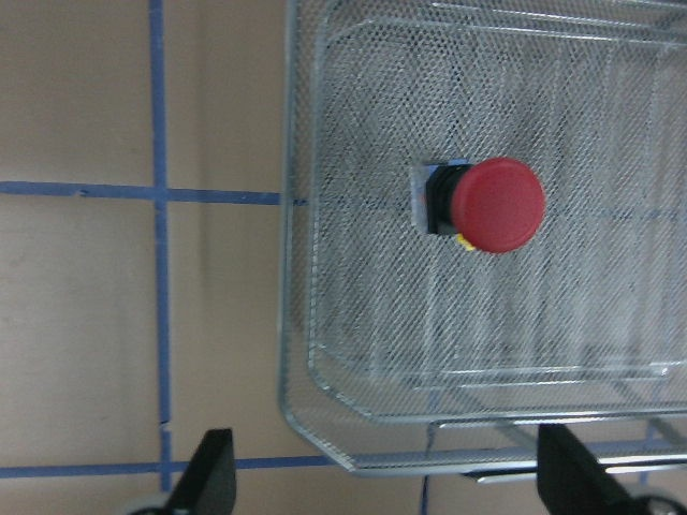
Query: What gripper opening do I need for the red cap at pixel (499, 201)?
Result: roughly 37 mm
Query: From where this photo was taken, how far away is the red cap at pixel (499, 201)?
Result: roughly 202 mm
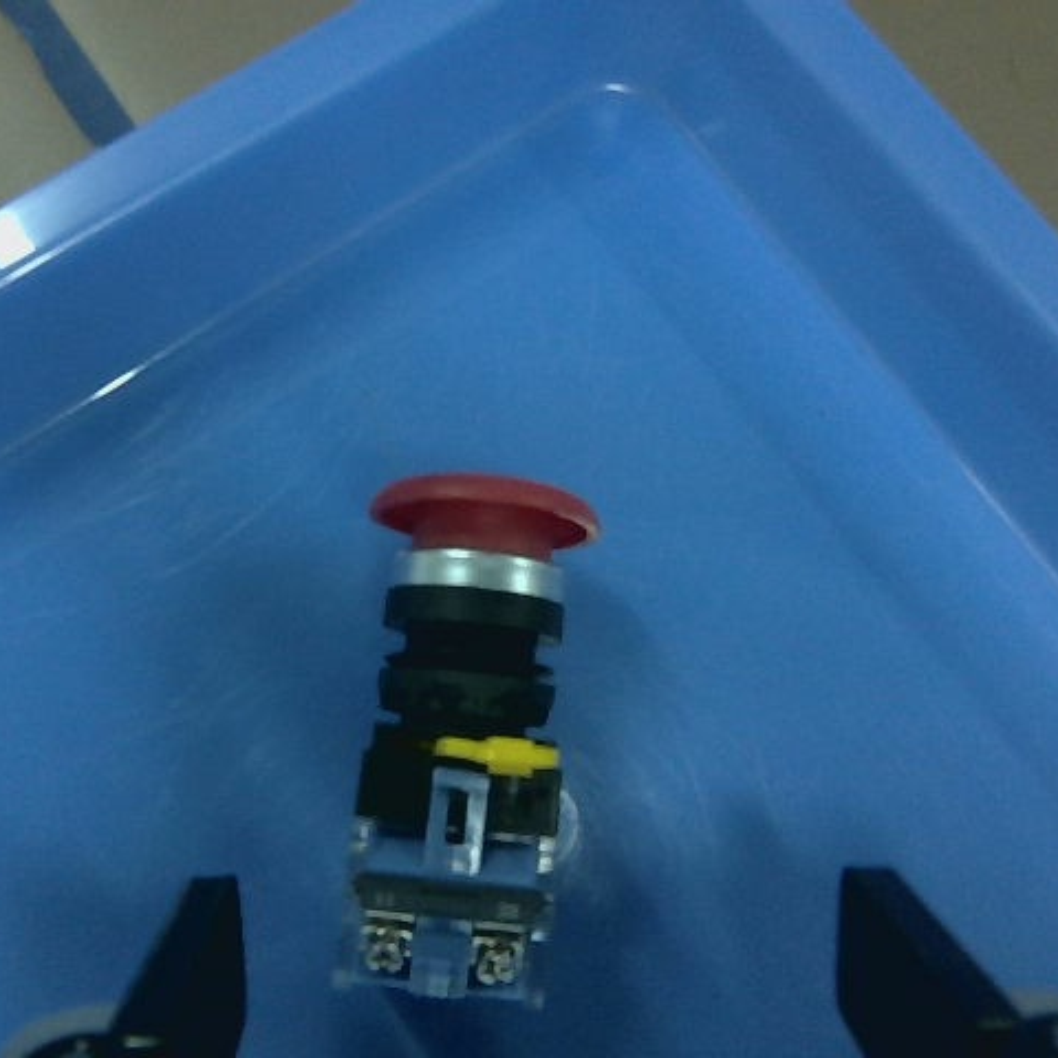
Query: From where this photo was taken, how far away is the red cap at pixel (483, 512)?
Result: roughly 159 mm
